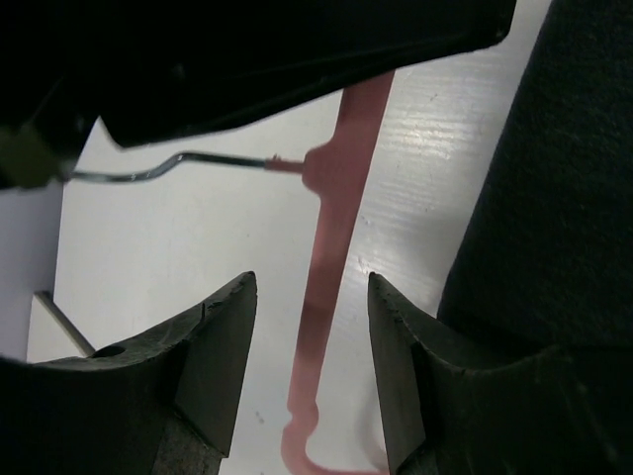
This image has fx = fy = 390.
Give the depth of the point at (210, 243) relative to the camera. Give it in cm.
29.9
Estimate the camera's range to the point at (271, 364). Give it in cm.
26.1
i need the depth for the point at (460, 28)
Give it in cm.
8.2
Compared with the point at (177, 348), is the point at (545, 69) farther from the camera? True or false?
true
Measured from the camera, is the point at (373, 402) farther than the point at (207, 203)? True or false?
false
